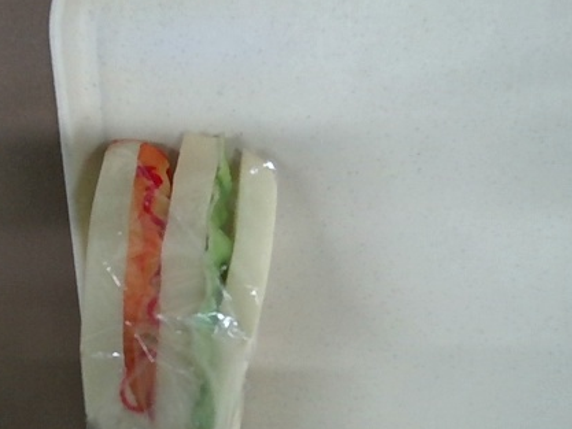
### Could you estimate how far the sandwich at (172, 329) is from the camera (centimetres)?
About 13 cm.

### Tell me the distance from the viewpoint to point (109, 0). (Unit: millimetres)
About 157 mm.

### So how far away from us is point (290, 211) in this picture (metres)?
About 0.17 m.

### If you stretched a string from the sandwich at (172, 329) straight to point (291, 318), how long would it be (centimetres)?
About 6 cm.

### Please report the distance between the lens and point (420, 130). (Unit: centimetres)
About 17 cm.

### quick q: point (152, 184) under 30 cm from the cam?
Yes.

